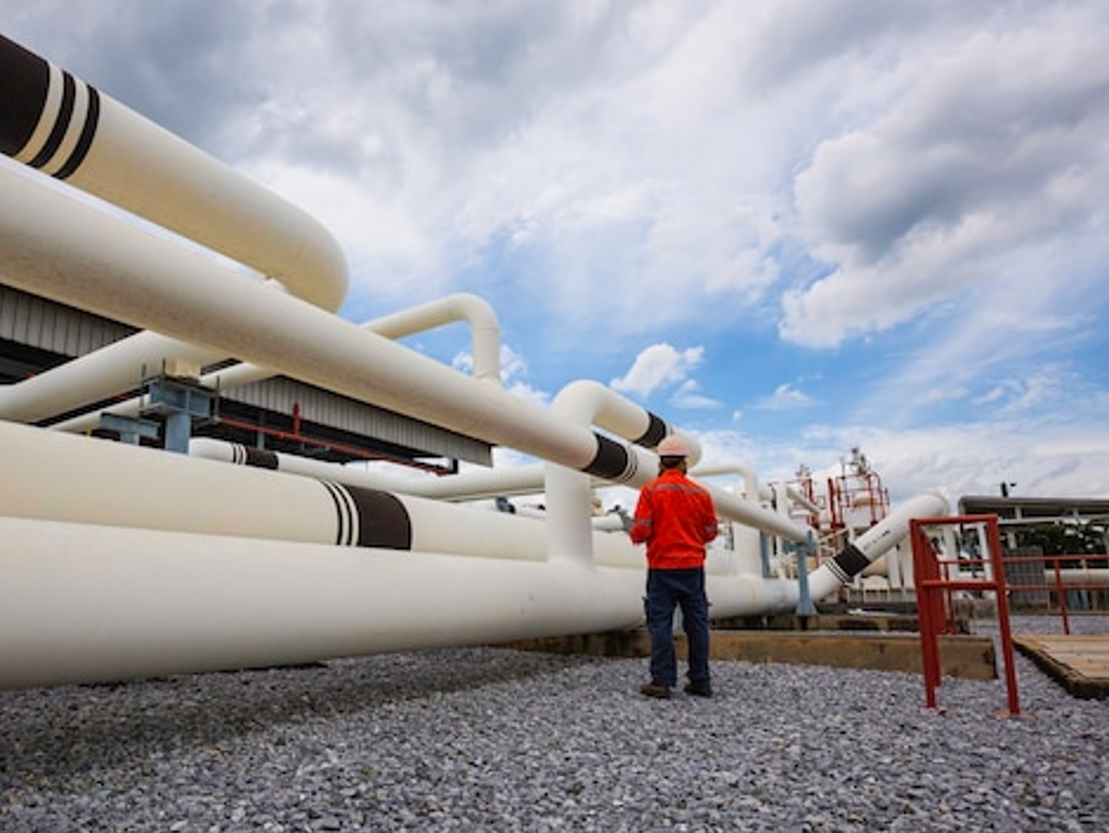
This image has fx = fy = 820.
- length the red railing post seen at (1003,621) please
Reply in plain English.
- I'd put the red railing post seen at (1003,621) at 1.02 m.
- How far is the red railing post seen at (1003,621) from me, looking through this camera? Reply in plain English.
- About 4.50 m.
